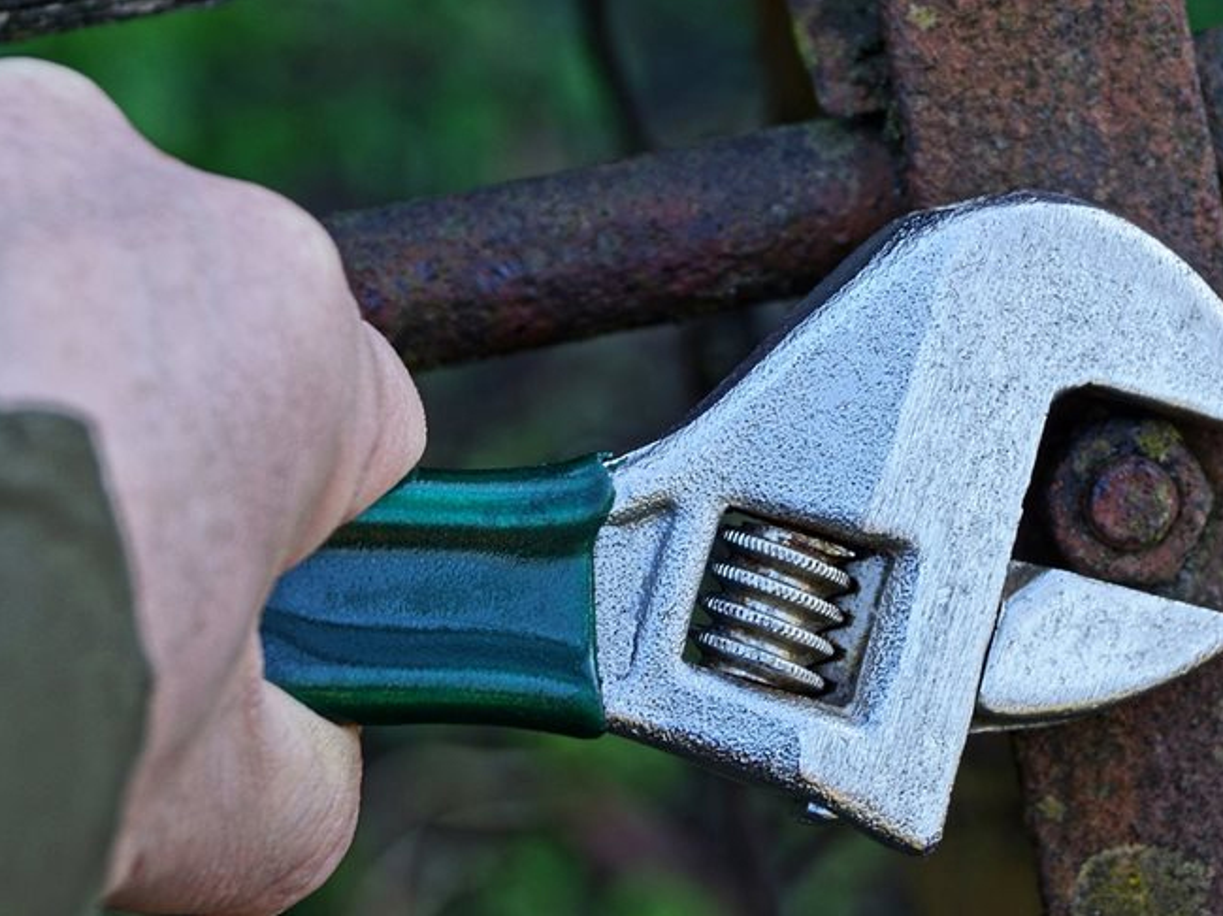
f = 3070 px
The green rubber grip: how wide? Tell me briefly. About 30mm.
If I'm looking through this camera, how far away is the green rubber grip? Tell me briefly. Roughly 364mm.
